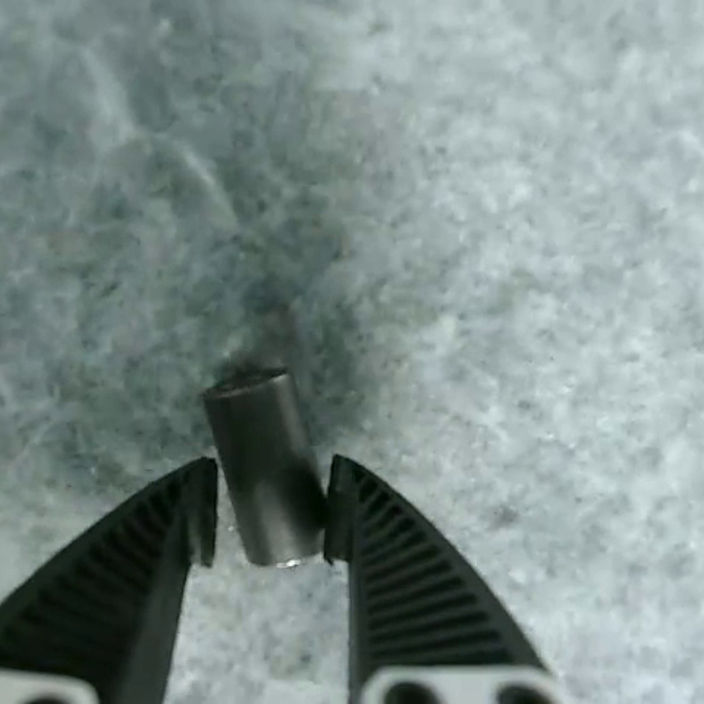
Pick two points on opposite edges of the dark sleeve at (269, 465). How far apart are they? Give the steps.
Real size ≈ 1.5 cm
Edge pixels: (226, 477), (313, 454)
Size in pixels = sqrt((313 - 226)^2 + (477 - 454)^2) = 90 px
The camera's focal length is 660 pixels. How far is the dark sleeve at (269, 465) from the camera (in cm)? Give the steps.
Depth = focal length * real size / size in pixels = 660 * 1.5 / 90 = 11.0 cm
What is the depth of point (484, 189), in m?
0.138
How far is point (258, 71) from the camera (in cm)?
12.7
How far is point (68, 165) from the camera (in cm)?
12.1
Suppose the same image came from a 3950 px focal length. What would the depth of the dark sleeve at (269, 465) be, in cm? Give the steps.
Depth = focal length * real size / size in pixels = 3950 * 1.5 / 90 = 65.8 cm
